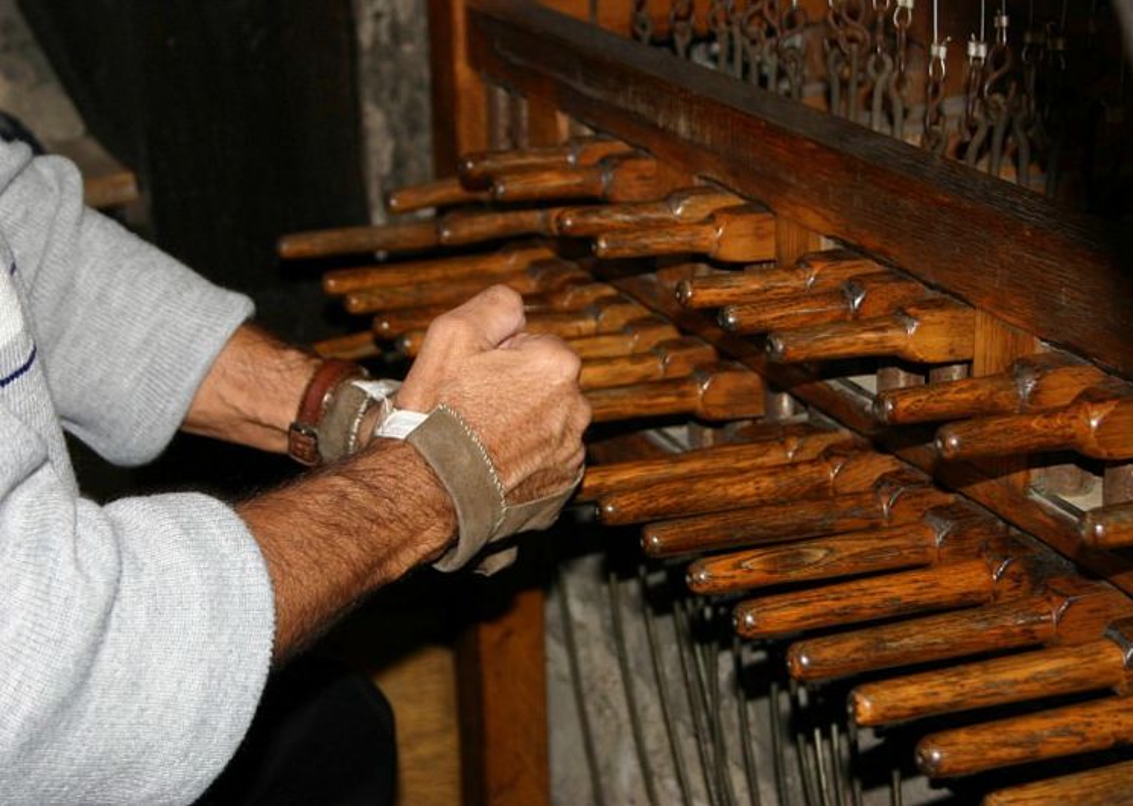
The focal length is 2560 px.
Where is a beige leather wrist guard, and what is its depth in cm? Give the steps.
Position in the image: (478, 491)
Edge pixels: (428, 417), (514, 555)
Span in pixels = sqrt((514 - 428)^2 + (555 - 417)^2) = 163 px
Physical span: about 8.0 cm
Distance = focal length * physical span / span in pixels = 2560 * 8.0 / 163 = 125.6 cm
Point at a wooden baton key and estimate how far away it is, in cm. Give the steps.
Position in the image: (891, 593)
Edge pixels: (736, 621), (1034, 569)
Span in pixels = sqrt((1034 - 736)^2 + (621 - 569)^2) = 303 px
Physical span: about 13.8 cm
Distance = focal length * physical span / span in pixels = 2560 * 13.8 / 303 = 116.6 cm
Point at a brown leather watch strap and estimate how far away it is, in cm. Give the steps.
Position in the image: (317, 408)
Edge pixels: (294, 458), (341, 359)
Span in pixels = sqrt((341 - 294)^2 + (458 - 359)^2) = 110 px
Physical span: about 6.2 cm
Distance = focal length * physical span / span in pixels = 2560 * 6.2 / 110 = 144.3 cm
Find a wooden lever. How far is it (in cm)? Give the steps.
Position in the image: (849, 552)
Edge pixels: (688, 580), (1004, 528)
Span in pixels = sqrt((1004 - 688)^2 + (580 - 528)^2) = 320 px
Physical span: about 14.9 cm
Distance = focal length * physical span / span in pixels = 2560 * 14.9 / 320 = 119.2 cm
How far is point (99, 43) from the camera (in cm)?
178.4
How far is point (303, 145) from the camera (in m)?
1.846
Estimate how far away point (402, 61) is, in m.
1.815
